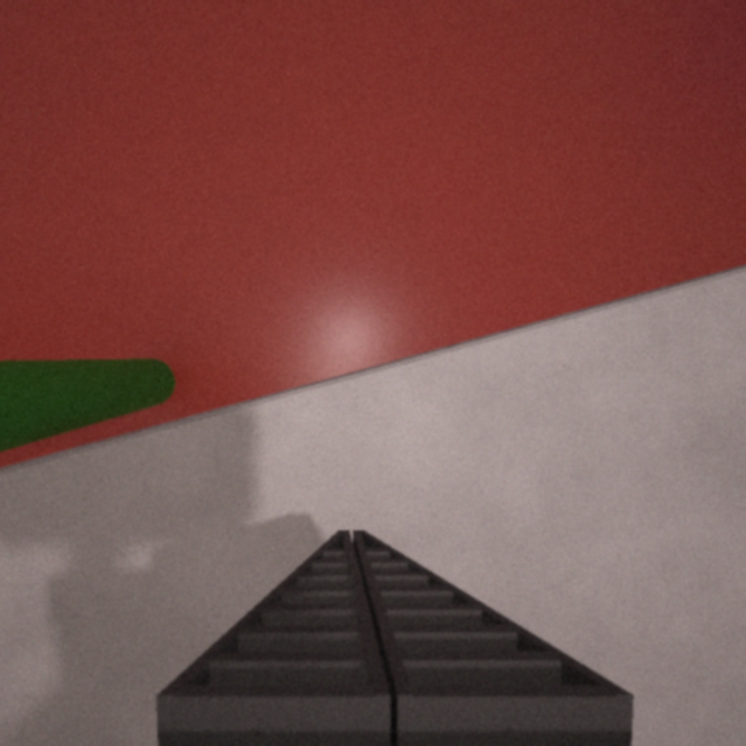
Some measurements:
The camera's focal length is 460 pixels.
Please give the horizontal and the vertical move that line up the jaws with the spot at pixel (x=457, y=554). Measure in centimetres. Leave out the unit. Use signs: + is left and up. (-5.8, -4.0)
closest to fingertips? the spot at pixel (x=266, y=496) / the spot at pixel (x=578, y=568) spot at pixel (x=266, y=496)
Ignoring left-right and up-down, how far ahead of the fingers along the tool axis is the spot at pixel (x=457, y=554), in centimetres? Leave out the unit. 7.8
